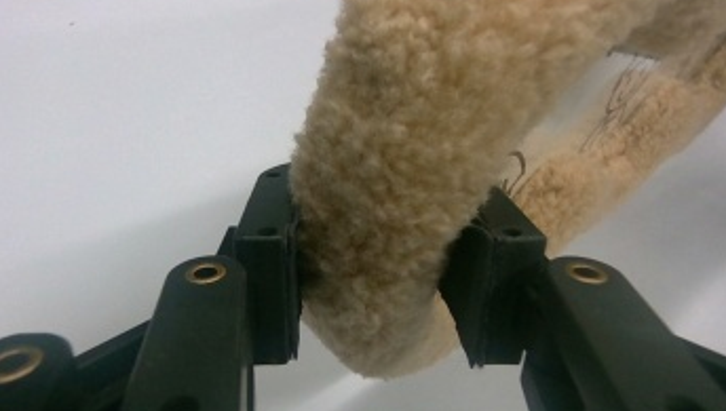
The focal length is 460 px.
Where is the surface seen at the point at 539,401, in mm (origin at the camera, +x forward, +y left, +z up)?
(78, -30, -34)

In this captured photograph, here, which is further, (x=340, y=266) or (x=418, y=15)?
(x=340, y=266)

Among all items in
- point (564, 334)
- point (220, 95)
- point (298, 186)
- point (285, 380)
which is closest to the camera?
point (564, 334)

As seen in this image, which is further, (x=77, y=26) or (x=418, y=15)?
(x=77, y=26)

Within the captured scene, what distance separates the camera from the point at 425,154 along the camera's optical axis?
0.270 ft

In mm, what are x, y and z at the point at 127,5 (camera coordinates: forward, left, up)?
(291, 152, 129)

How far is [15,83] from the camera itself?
0.223 m

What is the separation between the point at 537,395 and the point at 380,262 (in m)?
0.037

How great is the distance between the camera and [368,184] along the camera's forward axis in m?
0.086

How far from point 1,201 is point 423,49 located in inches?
7.58

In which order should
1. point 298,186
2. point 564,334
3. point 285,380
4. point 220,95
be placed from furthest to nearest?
point 220,95 → point 285,380 → point 298,186 → point 564,334

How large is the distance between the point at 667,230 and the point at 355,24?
0.297 meters

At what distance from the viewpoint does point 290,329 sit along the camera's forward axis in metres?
0.088

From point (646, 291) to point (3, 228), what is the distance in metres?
0.312

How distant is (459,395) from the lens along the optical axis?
0.611ft

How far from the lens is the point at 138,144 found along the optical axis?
0.220 metres

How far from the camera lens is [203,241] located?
0.197 metres

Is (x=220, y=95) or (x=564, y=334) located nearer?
(x=564, y=334)

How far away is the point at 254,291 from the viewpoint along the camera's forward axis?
0.083 m

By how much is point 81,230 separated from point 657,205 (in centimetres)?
33.8

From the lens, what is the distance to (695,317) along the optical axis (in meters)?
0.253

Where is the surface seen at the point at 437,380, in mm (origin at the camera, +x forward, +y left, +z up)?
(188, -31, -72)

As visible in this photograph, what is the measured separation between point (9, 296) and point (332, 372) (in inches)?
4.86
